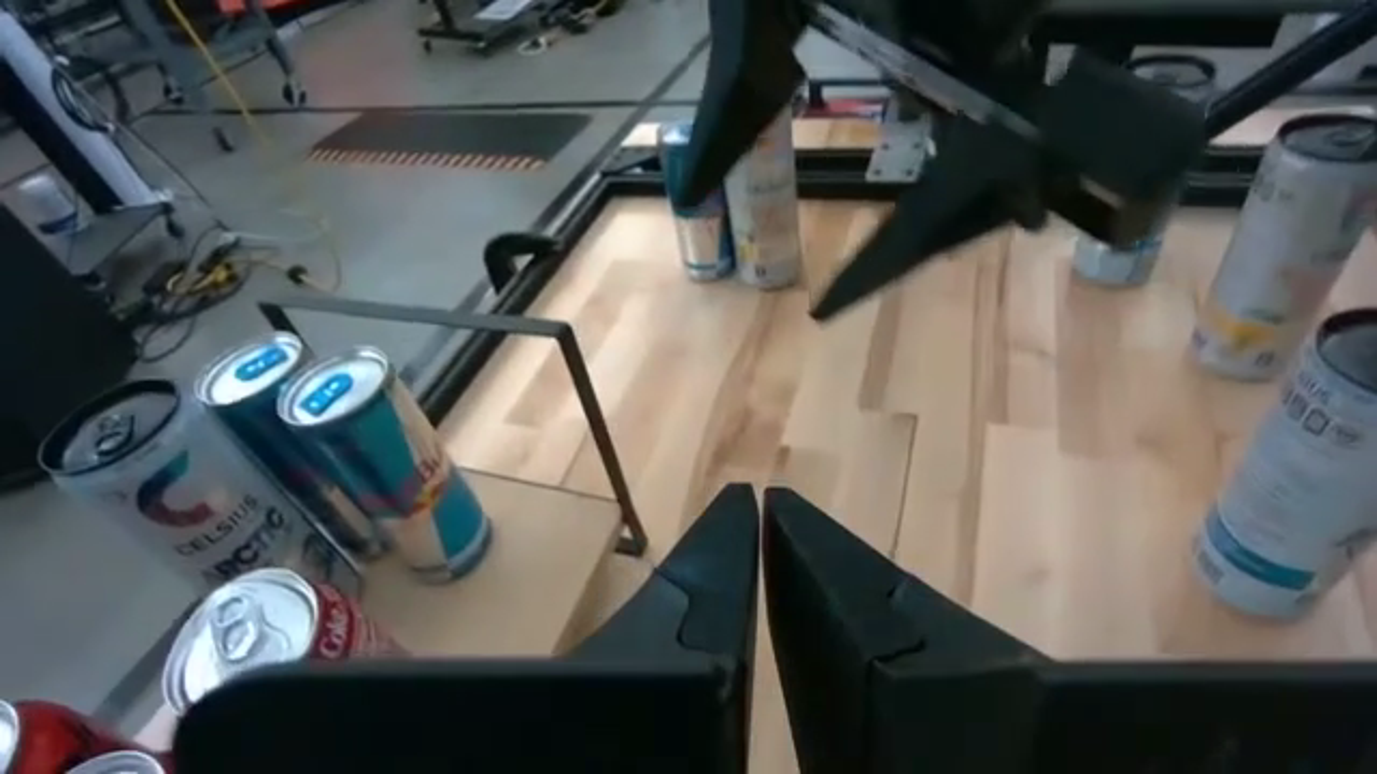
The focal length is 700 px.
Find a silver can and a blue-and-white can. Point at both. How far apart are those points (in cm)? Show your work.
Silver can: pixel (762, 185), depth ≈ 54.0 cm
Blue-and-white can: pixel (347, 405), depth ≈ 30.7 cm
Offset across the image ≈ 26.5 cm
Depth offset = 54.0 - 30.7 = 23.3 cm
Total distance = √(offset across the image² + depth offset²) = √(26.5² + 23.3²) = 35.3 cm
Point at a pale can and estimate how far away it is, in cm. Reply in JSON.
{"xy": [274, 620], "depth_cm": 24.1}
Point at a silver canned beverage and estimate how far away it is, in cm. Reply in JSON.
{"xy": [1307, 211], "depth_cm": 37.1}
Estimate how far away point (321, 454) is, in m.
0.314
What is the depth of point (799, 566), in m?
0.080
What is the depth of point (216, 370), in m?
0.341
